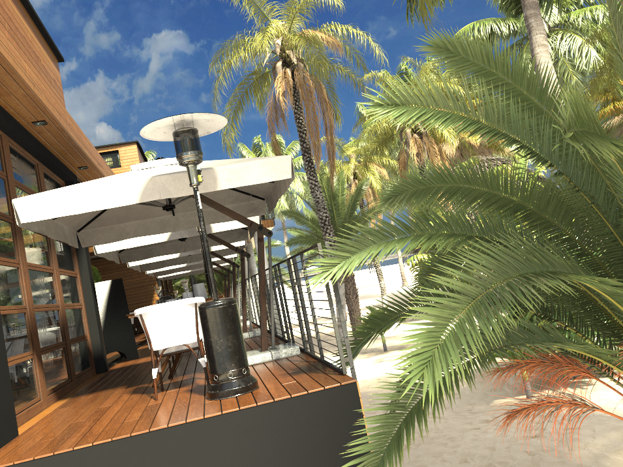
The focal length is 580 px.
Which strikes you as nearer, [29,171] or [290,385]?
[290,385]

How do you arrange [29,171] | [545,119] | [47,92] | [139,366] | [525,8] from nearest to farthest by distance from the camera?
1. [545,119]
2. [47,92]
3. [29,171]
4. [139,366]
5. [525,8]

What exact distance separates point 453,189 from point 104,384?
181 inches

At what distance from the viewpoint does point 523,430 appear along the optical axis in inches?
301

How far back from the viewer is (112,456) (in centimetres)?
370

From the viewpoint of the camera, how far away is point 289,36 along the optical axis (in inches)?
757

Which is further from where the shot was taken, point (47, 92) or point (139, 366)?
point (139, 366)

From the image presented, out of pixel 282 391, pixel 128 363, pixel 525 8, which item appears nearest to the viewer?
pixel 282 391

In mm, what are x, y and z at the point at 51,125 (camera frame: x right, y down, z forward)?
(-2897, -1205, 6422)

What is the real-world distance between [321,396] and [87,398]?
3062mm

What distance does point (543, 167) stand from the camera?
1267 cm

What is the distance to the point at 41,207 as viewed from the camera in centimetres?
481

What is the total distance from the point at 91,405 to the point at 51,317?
1.68 m

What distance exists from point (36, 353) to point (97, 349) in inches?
105

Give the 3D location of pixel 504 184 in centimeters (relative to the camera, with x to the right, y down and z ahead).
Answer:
(164, -42, 492)

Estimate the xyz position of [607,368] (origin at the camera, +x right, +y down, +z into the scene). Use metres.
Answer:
(2.38, 1.09, 4.69)

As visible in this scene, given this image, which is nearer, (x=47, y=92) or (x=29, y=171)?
(x=47, y=92)

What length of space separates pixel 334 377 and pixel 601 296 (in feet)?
6.35

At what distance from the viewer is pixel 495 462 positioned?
674cm

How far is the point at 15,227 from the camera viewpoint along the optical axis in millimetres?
5806

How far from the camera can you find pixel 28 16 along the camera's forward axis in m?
7.43

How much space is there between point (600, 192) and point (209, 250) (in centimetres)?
291

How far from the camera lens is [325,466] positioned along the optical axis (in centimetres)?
393
